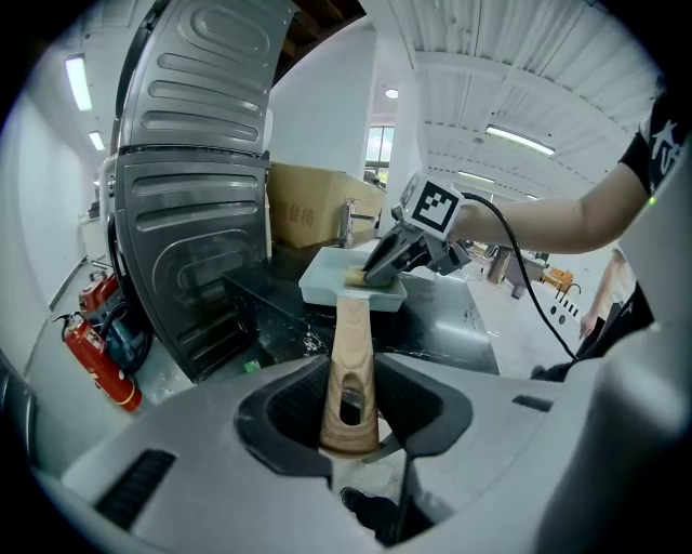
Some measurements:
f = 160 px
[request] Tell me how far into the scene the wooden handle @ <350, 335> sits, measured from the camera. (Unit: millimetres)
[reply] 128 millimetres
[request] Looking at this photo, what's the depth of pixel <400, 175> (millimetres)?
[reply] 1744 millimetres
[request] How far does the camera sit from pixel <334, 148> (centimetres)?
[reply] 114.0 centimetres
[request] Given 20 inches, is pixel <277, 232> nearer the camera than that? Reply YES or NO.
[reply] NO
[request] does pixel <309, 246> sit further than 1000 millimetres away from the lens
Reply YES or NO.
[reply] NO
